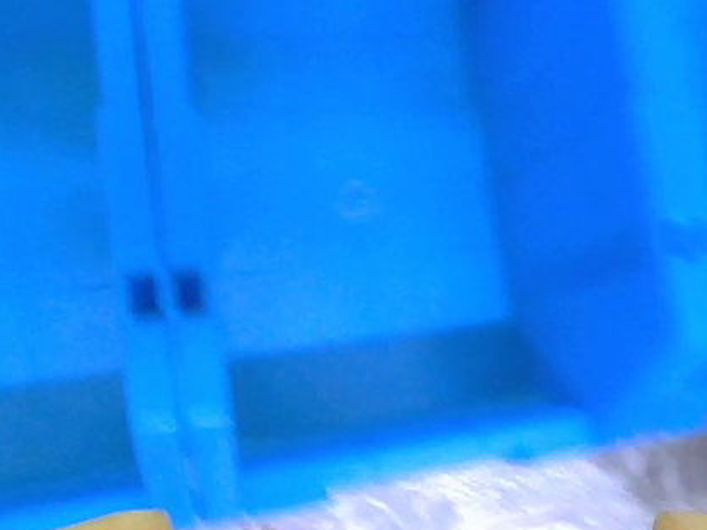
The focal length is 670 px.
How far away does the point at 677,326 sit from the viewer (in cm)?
19.3

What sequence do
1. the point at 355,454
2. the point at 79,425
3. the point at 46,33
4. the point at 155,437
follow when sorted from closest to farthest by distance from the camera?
the point at 155,437, the point at 355,454, the point at 79,425, the point at 46,33

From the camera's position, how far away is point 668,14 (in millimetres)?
205

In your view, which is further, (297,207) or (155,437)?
(297,207)

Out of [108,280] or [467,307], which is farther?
[467,307]

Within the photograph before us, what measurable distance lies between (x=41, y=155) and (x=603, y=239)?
0.213 meters

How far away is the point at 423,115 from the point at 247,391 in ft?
0.469

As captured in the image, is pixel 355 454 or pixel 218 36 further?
pixel 218 36

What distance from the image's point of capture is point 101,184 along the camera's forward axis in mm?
269

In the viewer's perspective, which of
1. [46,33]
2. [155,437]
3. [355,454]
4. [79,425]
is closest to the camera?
[155,437]

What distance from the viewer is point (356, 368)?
0.277 meters

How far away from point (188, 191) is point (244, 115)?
12.7 cm

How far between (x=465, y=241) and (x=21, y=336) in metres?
0.182

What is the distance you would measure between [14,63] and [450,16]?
0.185 meters

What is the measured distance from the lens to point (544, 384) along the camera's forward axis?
27.5 cm

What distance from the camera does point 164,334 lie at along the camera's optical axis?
160mm

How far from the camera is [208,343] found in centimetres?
16.1

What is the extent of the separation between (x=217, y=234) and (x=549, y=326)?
140 millimetres

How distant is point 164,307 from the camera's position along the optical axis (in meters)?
0.161

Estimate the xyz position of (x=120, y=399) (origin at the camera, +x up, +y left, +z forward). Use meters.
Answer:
(-0.051, 0.088, 0.257)

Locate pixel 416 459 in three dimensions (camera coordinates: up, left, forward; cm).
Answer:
(-6.6, -2.1, 22.3)

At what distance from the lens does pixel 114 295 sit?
0.863 ft

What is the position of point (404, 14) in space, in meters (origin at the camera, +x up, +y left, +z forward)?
(0.114, -0.024, 0.309)
